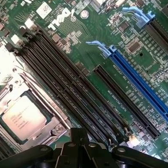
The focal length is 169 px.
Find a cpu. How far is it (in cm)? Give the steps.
Pixel: (23, 116)
Edge pixels: (12, 106), (36, 132)
Apparent size = sqrt((36 - 12)^2 + (132 - 106)^2) = 35 px
Real size: about 3.9 cm
Depth = focal length * real size / apparent size = 169 * 3.9 / 35 = 18.8 cm
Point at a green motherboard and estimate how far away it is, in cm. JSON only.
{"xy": [68, 41], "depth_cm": 17.1}
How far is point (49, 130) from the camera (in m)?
0.18
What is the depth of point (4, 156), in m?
0.21
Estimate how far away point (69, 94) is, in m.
0.18
